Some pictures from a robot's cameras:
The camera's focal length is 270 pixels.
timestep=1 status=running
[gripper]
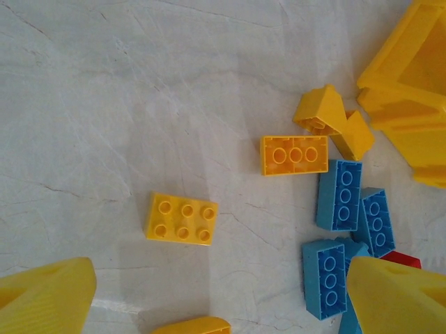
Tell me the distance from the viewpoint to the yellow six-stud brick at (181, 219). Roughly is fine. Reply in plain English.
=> From where the picture was taken, the yellow six-stud brick at (181, 219) is about 195 mm away.
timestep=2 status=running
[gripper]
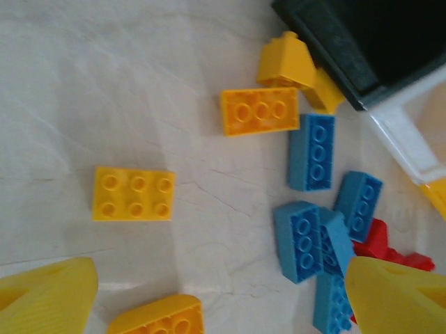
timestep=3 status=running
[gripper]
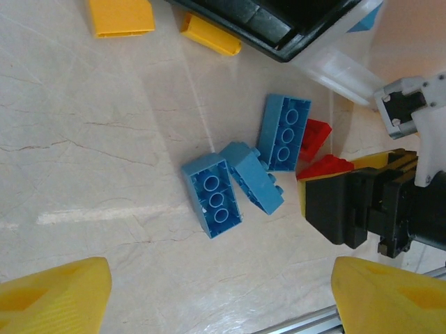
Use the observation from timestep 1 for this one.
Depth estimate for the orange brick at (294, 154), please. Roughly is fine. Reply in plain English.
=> The depth of the orange brick at (294, 154) is 229 mm.
